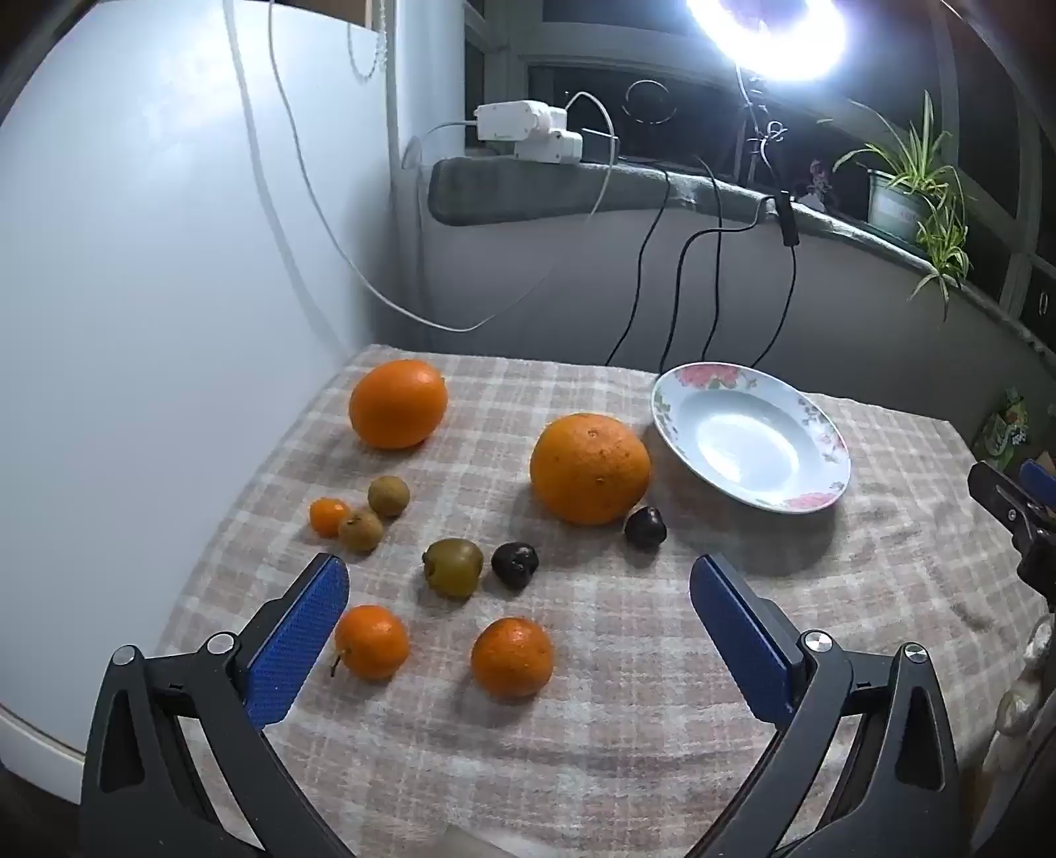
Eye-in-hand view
To move the flowered white plate seen at x=742, y=430 off the picture by the shortest route, should it be slid right or left?
right
Would the horizontal pixel coordinate of the centre be larger than that of the flowered white plate seen at x=742, y=430?
no
Photographed from the same distance, which would take up more pixels in the image, the big orange seen at x=397, y=403 or the green-brown fruit seen at x=453, y=561?
the big orange
